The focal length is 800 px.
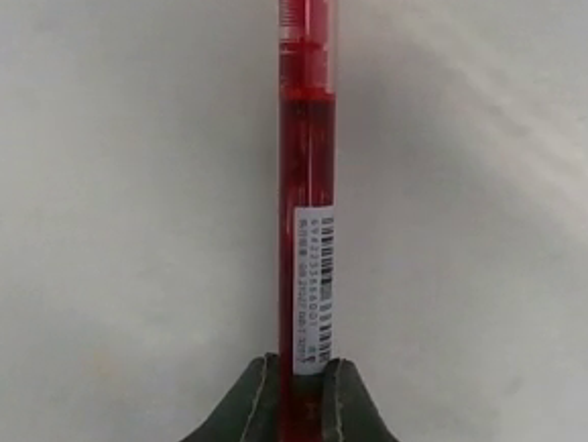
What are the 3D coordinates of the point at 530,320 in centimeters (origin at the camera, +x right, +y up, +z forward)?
(4.7, -2.0, 15.4)

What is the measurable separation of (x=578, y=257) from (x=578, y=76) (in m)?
0.034

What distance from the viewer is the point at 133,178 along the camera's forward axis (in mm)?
157

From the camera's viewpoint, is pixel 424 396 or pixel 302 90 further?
pixel 424 396

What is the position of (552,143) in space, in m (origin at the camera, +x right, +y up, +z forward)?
(0.049, 0.015, 0.150)

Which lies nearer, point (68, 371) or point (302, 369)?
point (302, 369)

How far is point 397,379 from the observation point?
6.21 inches

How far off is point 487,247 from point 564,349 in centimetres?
2.6

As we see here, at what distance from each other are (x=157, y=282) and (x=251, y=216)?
23 millimetres

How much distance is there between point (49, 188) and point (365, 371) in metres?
0.072

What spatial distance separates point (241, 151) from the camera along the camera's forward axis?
0.508ft

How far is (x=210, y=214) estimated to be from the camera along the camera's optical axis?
15.7cm

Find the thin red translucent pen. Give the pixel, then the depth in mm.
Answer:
(306, 178), 136 mm

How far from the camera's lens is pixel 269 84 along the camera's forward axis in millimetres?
153

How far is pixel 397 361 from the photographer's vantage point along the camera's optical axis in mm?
157

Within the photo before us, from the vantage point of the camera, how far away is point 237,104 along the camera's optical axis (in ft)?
0.505

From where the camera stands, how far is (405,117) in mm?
151
